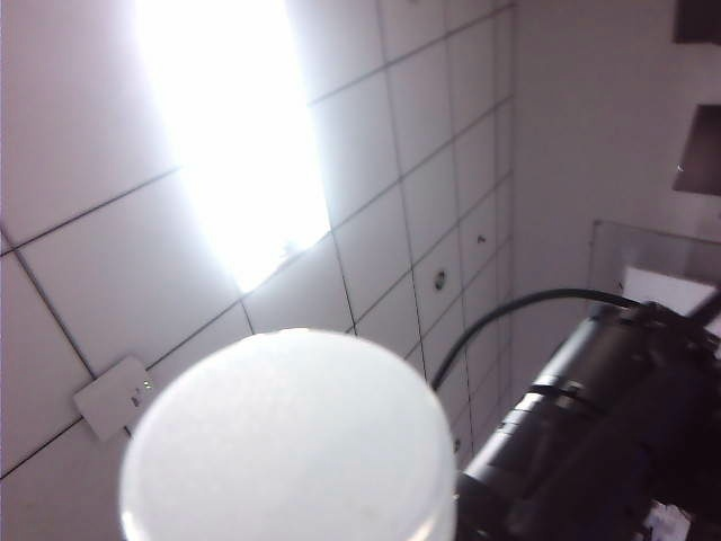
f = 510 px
Of point x=509, y=220 and point x=157, y=68, the more distant from the viewpoint is point x=509, y=220.
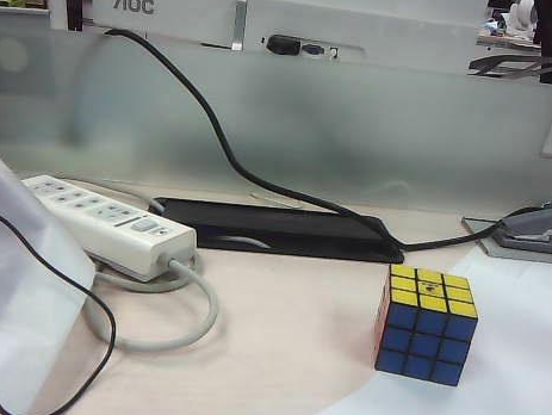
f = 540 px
Of point x=42, y=180 and point x=478, y=127, the more distant from the viewpoint is point x=478, y=127.
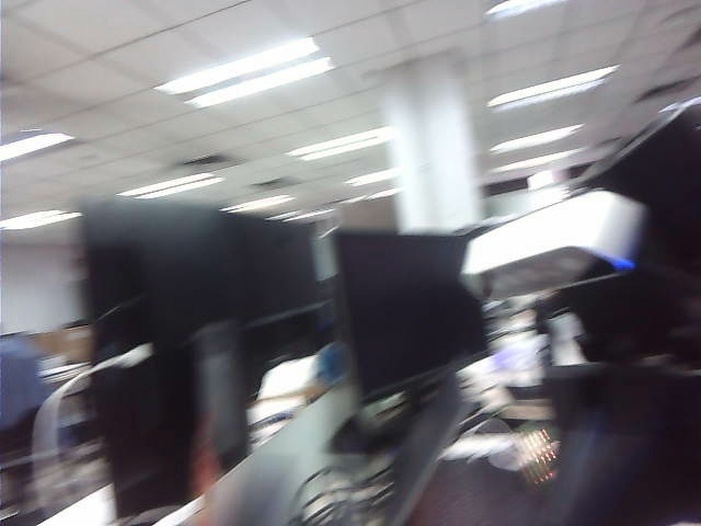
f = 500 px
Of point x=367, y=143 and point x=110, y=282, the more distant from the viewpoint is point x=367, y=143.
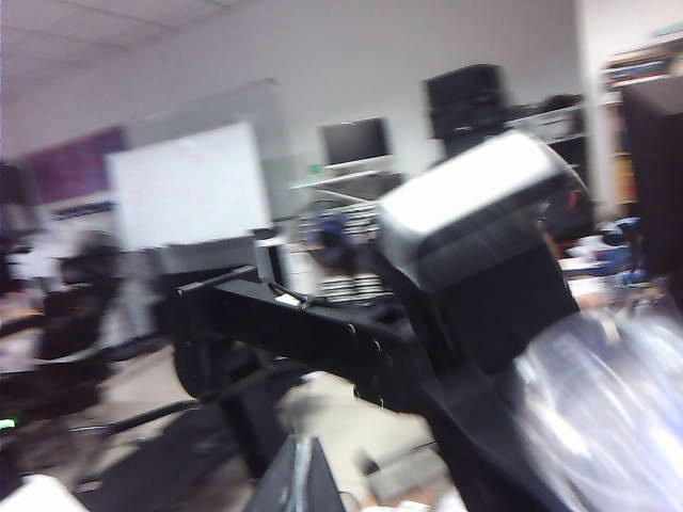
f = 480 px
Of point x=80, y=262 and point x=393, y=50, the more distant from the viewpoint is point x=393, y=50.
